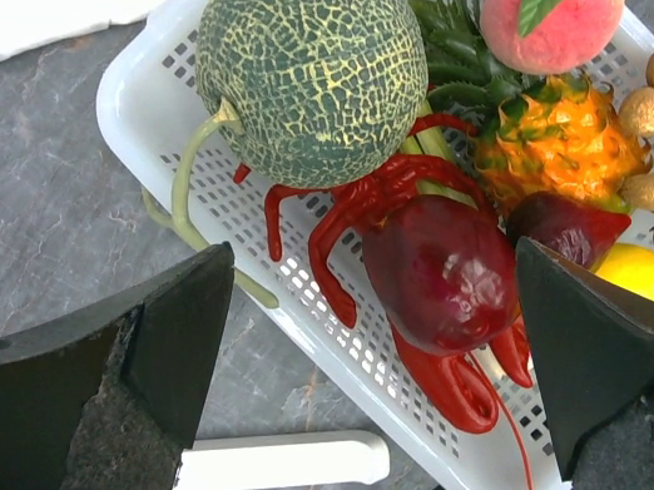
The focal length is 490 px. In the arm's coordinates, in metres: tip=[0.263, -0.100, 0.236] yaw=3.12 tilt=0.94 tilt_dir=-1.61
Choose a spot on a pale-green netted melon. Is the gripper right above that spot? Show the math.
Pale-green netted melon: at (311, 45)
Going straight down, the gripper lands at: (369, 238)
Offset right in the image ≈ -0.024 m
Offset up in the image ≈ 0.082 m
Image right, in the arm's axes = (cos(yaw), sin(yaw)) = (cos(3.12), sin(3.12)) = (-1.000, 0.022)
Image up, in the arm's axes = (-sin(yaw), cos(yaw)) = (-0.022, -1.000)
Move = offset right × image right + offset up × image up = -0.024 × (-1.000, 0.022) + 0.082 × (-0.022, -1.000) = (0.022, -0.083) m
Target = tip + move = (0.263, -0.100) + (0.022, -0.083) = (0.285, -0.183) m
Distance to move = √(0.022² + (-0.083)²) = 0.086 m
Lined up (within 0.02 m)? 0.086 ≥ 0.02, so no
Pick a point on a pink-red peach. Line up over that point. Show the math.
Pink-red peach: at (580, 25)
Going straight down, the gripper lands at: (369, 238)
Offset right in the image ≈ 0.101 m
Offset up in the image ≈ 0.102 m
Image right, in the arm's axes = (cos(yaw), sin(yaw)) = (cos(3.12), sin(3.12)) = (-1.000, 0.022)
Image up, in the arm's axes = (-sin(yaw), cos(yaw)) = (-0.022, -1.000)
Move = offset right × image right + offset up × image up = 0.101 × (-1.000, 0.022) + 0.102 × (-0.022, -1.000) = (-0.103, -0.100) m
Target = tip + move = (0.263, -0.100) + (-0.103, -0.100) = (0.160, -0.200) m
Distance to move = √((-0.103)² + (-0.100)²) = 0.144 m
Lined up before the move (within 0.02 m)? 0.144 ≥ 0.02, so no
